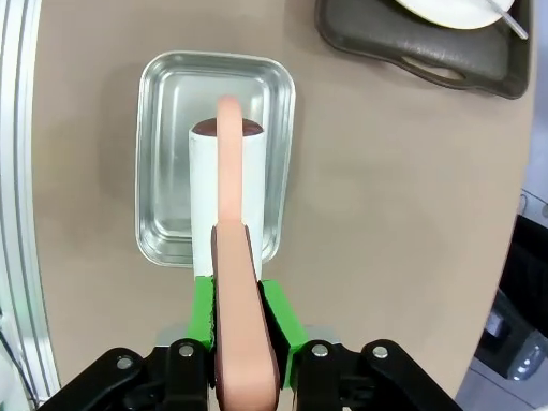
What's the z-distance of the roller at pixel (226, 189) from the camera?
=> The camera is 17.2 cm from the roller at pixel (226, 189).
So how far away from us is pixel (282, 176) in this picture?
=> 33.3 cm.
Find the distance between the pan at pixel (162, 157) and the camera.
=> The camera is 35.7 cm from the pan at pixel (162, 157).
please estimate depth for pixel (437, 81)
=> It's 35.2 cm away.
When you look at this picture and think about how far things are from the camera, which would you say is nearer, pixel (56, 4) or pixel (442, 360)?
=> Pixel (56, 4), by the look of it.
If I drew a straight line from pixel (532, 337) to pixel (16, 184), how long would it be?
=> About 160.4 cm apart.
